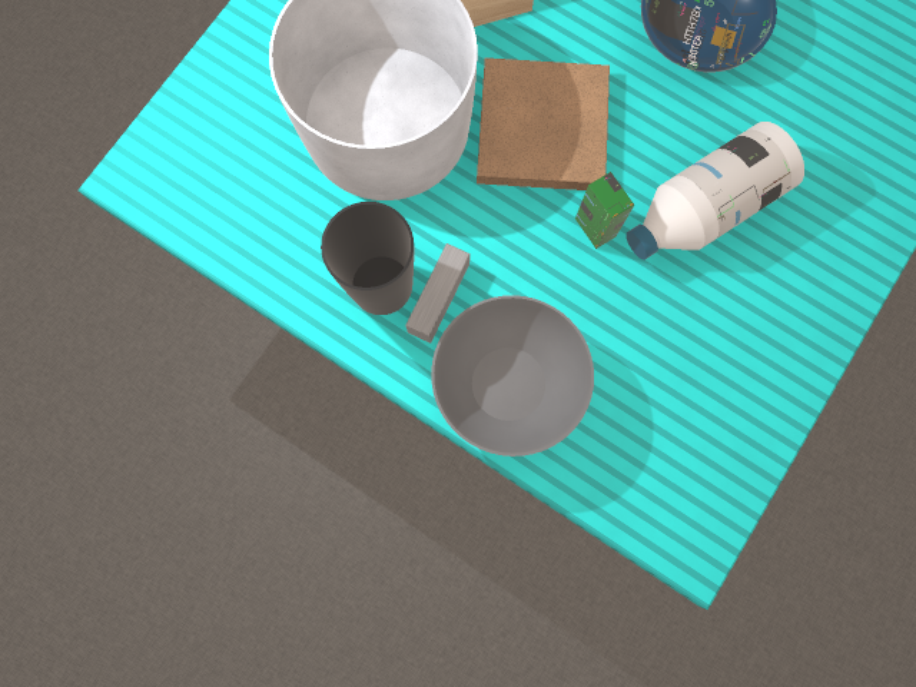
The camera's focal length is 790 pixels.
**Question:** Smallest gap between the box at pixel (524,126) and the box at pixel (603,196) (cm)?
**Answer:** 1.6 cm

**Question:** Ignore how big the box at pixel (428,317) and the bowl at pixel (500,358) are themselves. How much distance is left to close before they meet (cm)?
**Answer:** 1.9 cm

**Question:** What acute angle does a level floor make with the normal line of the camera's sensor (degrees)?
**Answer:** 79 deg

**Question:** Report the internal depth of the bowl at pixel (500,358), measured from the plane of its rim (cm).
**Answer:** 5.6 cm

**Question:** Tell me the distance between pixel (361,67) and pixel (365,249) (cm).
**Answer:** 19.9 cm

